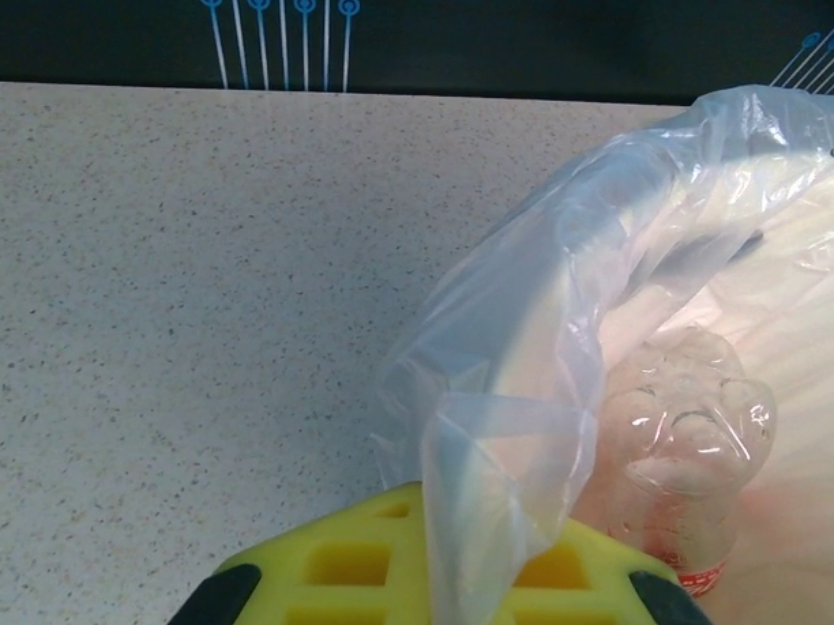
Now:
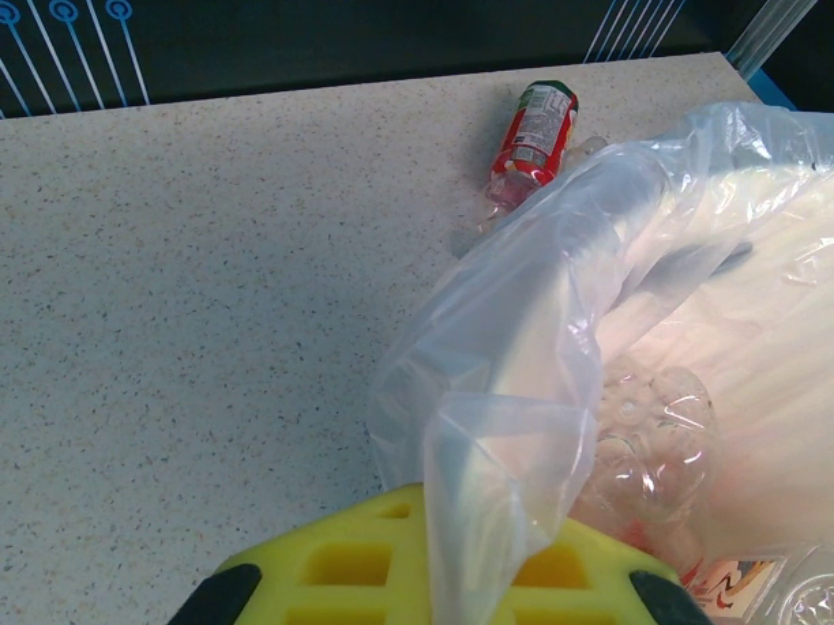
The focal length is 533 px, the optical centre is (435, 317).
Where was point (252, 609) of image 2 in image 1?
on the gripper
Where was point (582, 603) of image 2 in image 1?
on the gripper
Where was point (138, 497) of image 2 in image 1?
[303, 447]
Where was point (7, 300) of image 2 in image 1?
[213, 249]
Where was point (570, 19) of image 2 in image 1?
[751, 65]
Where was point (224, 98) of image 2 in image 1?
[410, 96]
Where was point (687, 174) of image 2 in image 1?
moved
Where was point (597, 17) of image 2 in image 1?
[779, 65]
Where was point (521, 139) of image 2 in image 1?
hidden
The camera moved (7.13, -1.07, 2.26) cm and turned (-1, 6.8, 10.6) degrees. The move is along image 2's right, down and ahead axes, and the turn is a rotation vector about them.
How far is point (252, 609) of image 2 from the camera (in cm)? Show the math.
Same point in image 1: it moves with the camera, so can't triangulate
Depth by eye ≈ 5.6 cm
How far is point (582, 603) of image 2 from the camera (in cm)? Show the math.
Same point in image 1: it moves with the camera, so can't triangulate
Depth by eye ≈ 5.7 cm
